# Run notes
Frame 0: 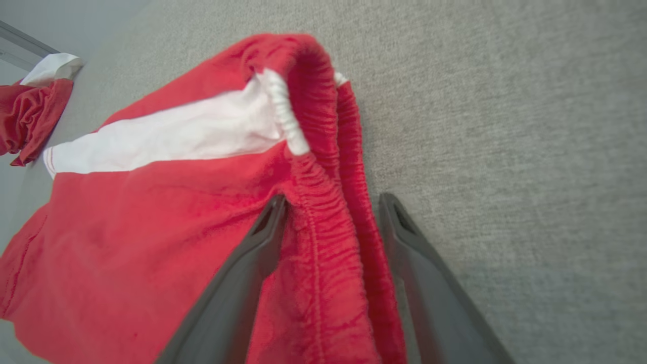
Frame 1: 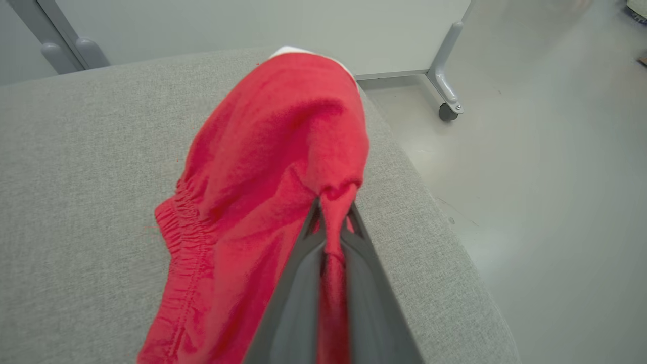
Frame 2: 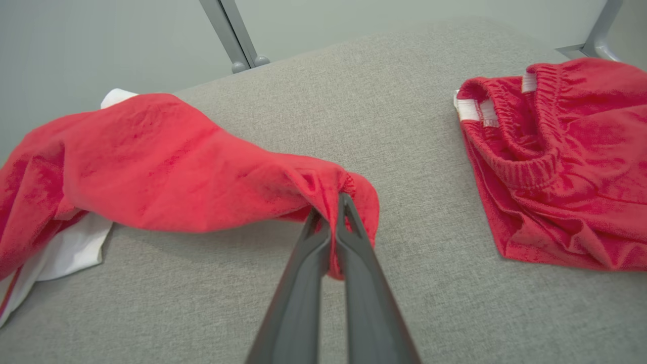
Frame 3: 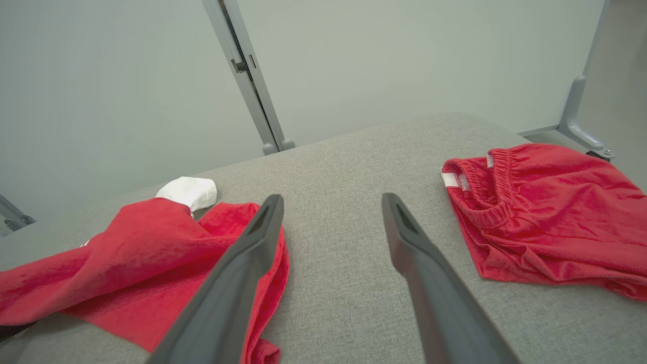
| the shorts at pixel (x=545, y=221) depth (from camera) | 8.0 inches |
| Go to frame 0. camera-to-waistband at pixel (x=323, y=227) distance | 3.7 inches |
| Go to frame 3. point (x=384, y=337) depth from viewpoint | 7.6 inches |
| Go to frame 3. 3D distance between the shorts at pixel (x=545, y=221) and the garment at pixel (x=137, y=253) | 14.5 inches |
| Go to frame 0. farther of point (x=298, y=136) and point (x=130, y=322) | point (x=130, y=322) |
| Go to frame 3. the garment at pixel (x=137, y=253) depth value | 9.2 inches |
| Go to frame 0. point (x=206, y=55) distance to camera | 7.2 inches |
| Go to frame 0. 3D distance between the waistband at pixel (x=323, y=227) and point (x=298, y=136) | 1.4 inches |
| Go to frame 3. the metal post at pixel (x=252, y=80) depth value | 28.9 inches |
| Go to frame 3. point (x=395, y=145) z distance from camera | 16.0 inches |
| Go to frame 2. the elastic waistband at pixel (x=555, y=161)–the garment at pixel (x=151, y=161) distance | 9.5 inches |
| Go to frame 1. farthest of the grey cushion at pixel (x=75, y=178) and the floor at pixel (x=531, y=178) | the floor |
